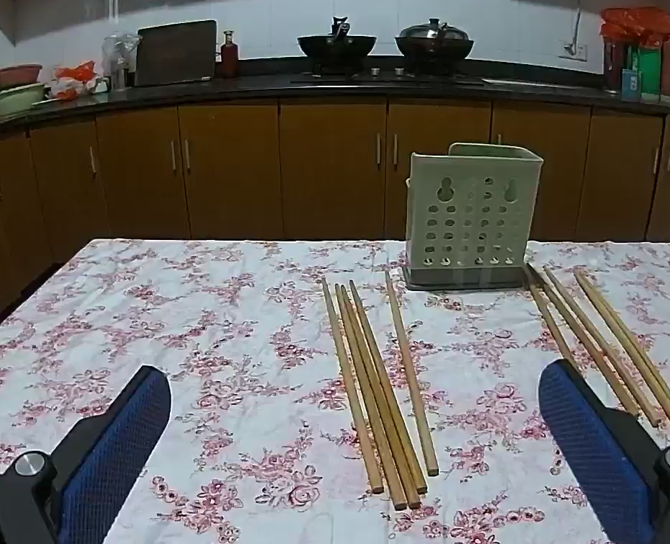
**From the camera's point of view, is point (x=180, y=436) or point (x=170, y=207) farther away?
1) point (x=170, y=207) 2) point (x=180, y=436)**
1)

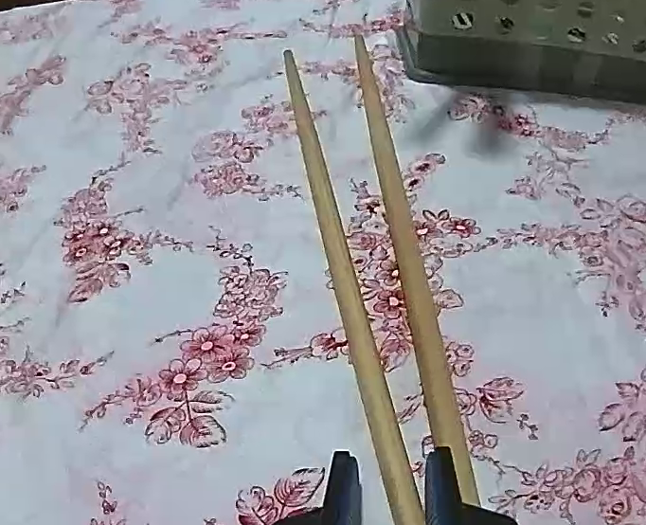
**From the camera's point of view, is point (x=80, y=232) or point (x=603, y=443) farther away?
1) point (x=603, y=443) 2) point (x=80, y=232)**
2)

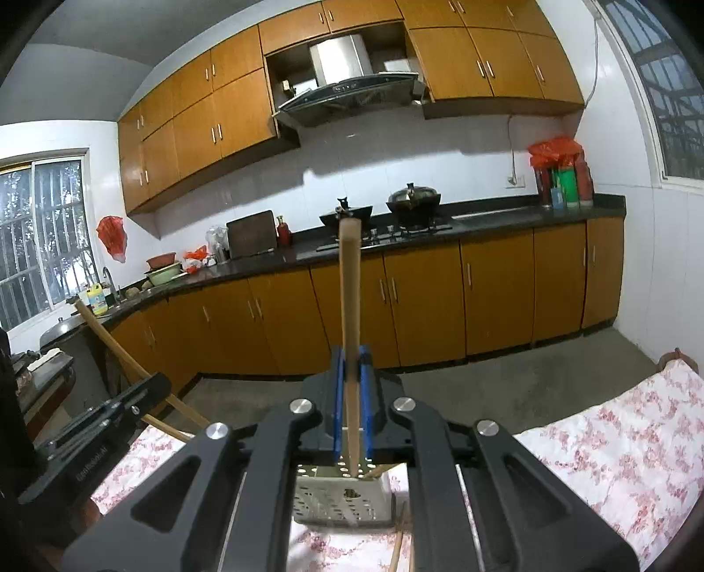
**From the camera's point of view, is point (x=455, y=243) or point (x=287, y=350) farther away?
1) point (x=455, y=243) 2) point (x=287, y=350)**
2)

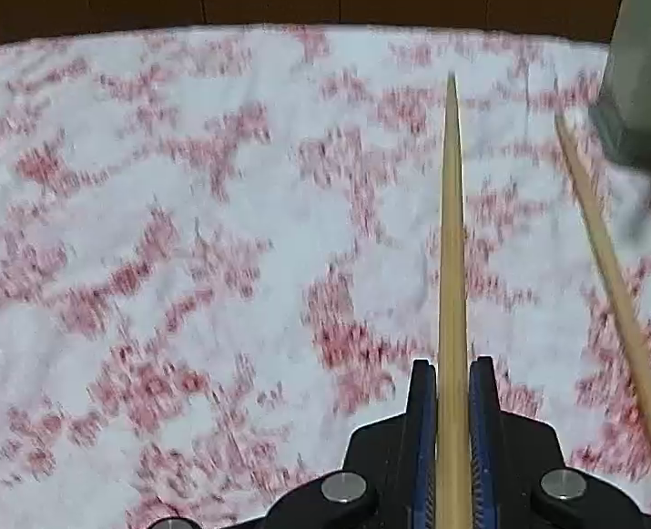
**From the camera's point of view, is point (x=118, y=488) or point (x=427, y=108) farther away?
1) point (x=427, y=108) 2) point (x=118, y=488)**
1)

